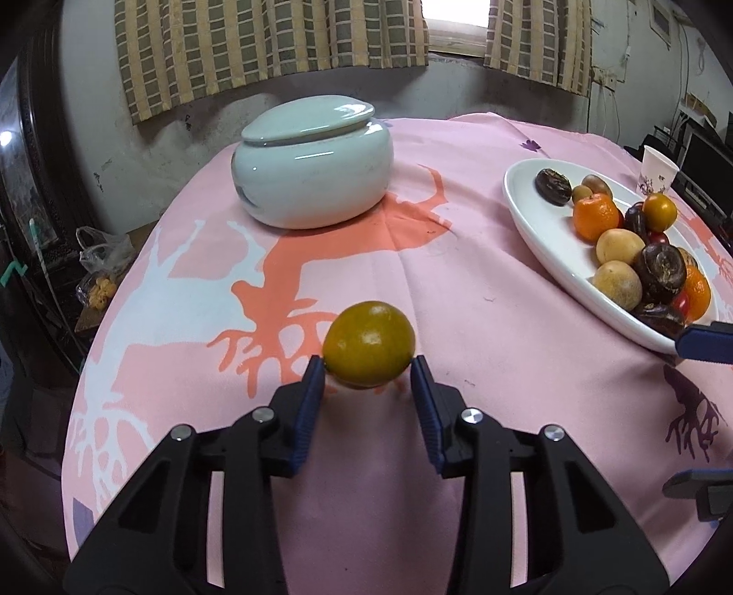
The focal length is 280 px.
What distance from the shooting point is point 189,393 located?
4.57 inches

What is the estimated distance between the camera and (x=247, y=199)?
0.192 metres

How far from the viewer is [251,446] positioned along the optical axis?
0.204 ft

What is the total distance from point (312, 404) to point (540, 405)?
0.351ft

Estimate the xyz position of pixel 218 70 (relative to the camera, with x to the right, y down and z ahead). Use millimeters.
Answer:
(-420, -624, 531)

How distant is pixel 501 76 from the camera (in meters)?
0.662

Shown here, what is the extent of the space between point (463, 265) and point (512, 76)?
38.23 inches

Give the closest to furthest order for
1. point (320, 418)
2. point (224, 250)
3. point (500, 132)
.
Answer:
point (320, 418), point (224, 250), point (500, 132)

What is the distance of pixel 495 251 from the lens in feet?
0.570

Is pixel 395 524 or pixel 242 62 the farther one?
pixel 242 62

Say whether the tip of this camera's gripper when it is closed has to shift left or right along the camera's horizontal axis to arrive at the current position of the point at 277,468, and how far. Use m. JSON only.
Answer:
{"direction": "left", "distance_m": 0.024}

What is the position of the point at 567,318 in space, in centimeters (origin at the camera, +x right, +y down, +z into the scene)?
(12.1, 1.7, 13.8)

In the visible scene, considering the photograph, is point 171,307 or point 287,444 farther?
point 171,307

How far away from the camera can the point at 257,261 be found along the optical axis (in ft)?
0.624

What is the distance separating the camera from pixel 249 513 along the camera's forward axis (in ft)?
0.137

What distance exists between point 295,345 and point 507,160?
30.9 cm

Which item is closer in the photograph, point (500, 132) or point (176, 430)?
point (176, 430)

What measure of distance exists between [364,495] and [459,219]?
7.70 inches

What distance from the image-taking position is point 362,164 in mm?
185

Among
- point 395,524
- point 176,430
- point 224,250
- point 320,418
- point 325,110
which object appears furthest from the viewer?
point 224,250

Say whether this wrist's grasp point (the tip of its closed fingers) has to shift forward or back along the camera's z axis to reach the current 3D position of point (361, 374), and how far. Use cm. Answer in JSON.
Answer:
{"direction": "back", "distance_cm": 2.0}

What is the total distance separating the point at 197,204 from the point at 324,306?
202mm

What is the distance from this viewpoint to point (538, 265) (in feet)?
0.564

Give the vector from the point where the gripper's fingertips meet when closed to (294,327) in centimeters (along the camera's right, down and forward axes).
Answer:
(-3.9, -1.5, 1.8)

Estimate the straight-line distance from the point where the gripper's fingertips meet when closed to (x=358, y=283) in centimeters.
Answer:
5.6

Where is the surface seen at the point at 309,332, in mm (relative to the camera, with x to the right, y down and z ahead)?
(-30, 22, 146)

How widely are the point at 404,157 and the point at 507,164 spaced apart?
0.122m
